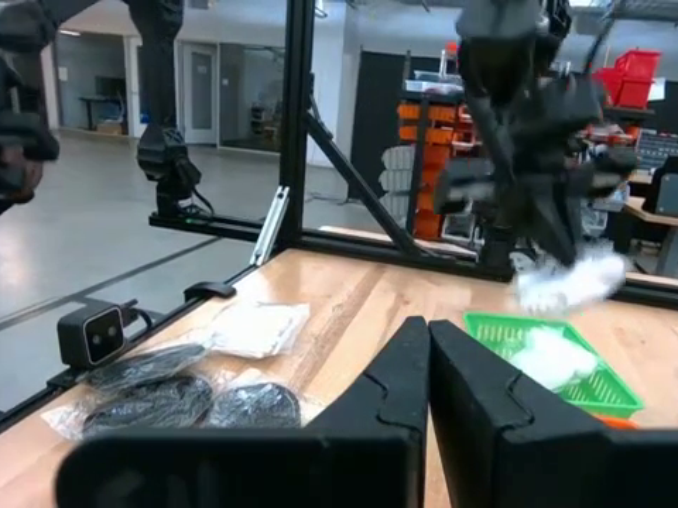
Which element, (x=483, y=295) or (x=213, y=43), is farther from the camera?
(x=213, y=43)

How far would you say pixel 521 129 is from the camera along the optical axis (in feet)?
1.212

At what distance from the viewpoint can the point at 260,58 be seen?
15.256ft

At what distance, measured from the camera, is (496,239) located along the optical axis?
2.412ft

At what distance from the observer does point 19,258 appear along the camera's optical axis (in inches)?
120.61

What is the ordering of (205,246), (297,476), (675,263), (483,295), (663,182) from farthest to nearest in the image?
(205,246) → (675,263) → (663,182) → (483,295) → (297,476)

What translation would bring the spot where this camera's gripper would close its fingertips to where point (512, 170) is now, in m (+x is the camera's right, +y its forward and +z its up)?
(0.123, 0.261, 0.089)

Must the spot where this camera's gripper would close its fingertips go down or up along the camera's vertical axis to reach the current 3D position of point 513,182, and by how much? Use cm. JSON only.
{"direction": "up", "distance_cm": 7.7}

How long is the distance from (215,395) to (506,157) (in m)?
0.314

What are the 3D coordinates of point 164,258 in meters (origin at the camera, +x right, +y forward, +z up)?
(-1.186, 3.254, -0.035)

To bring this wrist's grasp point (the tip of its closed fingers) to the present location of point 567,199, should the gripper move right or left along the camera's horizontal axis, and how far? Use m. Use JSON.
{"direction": "right", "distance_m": 0.168}

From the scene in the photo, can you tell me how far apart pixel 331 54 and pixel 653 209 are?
3412 mm

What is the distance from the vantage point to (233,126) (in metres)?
4.803

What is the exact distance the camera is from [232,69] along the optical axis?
4696 mm

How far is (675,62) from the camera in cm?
356.7

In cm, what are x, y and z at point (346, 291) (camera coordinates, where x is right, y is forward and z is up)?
(1.3, 66.6, -5.4)

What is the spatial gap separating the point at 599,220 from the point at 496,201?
7.377 ft

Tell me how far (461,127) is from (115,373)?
246.5cm

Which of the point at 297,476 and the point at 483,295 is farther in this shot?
the point at 483,295

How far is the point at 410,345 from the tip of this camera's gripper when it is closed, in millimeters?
23

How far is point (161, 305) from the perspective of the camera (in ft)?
8.460

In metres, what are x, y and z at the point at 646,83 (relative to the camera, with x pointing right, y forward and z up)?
(1.422, 1.996, 0.789)

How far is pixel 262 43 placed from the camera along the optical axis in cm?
461.5

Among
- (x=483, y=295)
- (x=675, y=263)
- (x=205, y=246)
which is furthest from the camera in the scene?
(x=205, y=246)

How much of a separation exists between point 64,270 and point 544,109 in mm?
3175

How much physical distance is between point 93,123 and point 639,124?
4959 millimetres

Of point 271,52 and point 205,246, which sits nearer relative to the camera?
point 205,246
